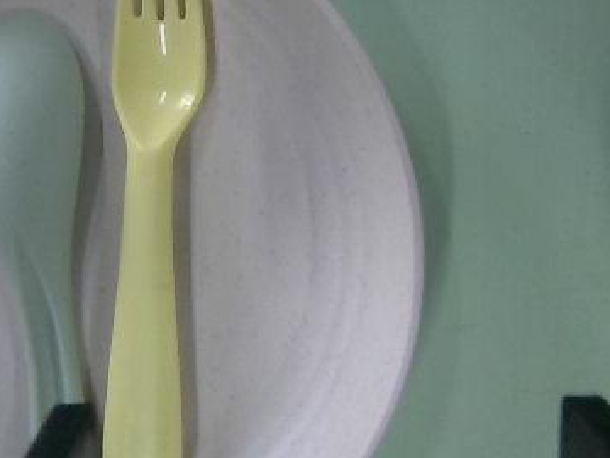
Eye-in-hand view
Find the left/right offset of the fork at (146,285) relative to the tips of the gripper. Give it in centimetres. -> left 4.4 cm
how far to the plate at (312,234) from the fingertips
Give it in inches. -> ~2.6 in
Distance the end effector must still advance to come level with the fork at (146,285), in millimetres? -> ~53 mm
